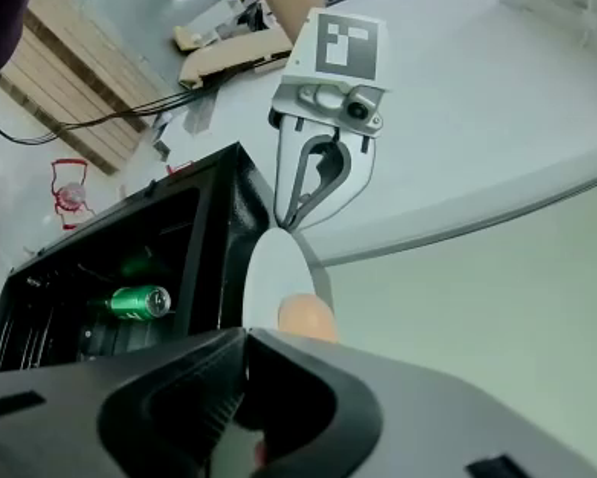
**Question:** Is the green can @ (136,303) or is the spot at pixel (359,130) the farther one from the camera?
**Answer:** the green can @ (136,303)

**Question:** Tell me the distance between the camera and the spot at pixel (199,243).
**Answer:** 5.7 inches

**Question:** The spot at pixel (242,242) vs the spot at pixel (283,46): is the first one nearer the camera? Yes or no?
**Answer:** yes

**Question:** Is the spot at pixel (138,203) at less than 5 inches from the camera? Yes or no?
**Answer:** no

